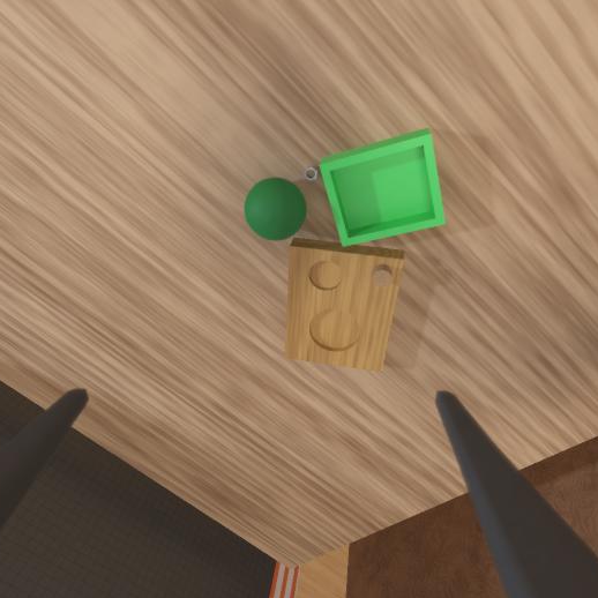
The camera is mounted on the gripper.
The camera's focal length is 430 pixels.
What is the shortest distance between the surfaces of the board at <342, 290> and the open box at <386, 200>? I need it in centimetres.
0.7

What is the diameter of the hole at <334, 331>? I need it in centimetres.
4.7

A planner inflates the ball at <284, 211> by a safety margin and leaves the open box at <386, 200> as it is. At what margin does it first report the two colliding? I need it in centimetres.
1.8

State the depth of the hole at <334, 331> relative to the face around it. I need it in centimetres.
0.5

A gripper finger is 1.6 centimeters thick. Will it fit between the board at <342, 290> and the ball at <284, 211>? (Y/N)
N.

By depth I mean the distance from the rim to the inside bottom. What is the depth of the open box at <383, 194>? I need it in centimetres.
1.7

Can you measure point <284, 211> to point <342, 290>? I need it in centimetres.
9.2

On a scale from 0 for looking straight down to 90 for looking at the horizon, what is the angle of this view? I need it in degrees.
33

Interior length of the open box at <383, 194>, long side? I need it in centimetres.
6.7

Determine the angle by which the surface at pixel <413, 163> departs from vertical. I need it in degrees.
90

